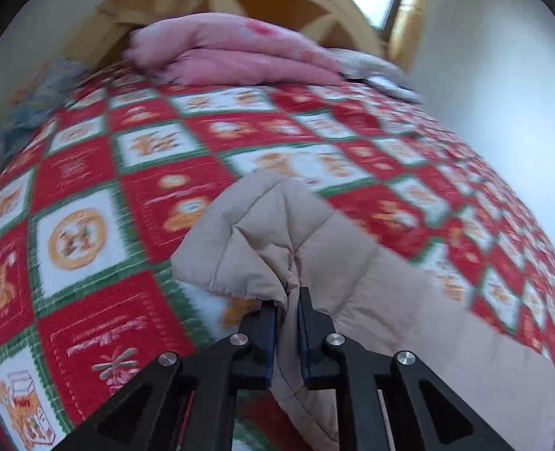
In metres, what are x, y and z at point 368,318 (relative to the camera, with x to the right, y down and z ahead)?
(0.057, 0.059, 0.130)

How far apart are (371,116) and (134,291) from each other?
0.51 m

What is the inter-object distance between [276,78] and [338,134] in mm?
217

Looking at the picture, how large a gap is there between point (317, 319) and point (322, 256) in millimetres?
60

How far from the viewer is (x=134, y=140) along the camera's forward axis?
216 mm

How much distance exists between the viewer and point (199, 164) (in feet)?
0.68

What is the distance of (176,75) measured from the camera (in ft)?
1.16

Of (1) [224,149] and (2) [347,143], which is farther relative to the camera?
(2) [347,143]

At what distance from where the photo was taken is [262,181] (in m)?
0.16

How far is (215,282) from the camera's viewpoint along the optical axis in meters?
0.11

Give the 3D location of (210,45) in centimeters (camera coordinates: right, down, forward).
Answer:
(-13.1, -34.8, 33.3)

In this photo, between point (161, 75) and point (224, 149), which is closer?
point (224, 149)

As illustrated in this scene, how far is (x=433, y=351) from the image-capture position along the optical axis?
4.83 inches

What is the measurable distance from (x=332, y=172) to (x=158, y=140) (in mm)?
199

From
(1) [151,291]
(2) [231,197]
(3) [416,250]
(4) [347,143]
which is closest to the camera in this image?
(1) [151,291]

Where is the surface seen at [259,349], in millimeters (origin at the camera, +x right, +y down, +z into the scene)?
(-6, 43, 73)

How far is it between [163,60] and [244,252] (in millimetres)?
462

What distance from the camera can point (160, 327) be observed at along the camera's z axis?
10.8cm

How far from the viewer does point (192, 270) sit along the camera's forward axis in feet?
0.38

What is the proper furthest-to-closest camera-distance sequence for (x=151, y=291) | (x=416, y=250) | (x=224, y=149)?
(x=224, y=149)
(x=416, y=250)
(x=151, y=291)

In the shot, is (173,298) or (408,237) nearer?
(173,298)

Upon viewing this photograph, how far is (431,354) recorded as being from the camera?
0.12m

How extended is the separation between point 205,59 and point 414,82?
1.95 m
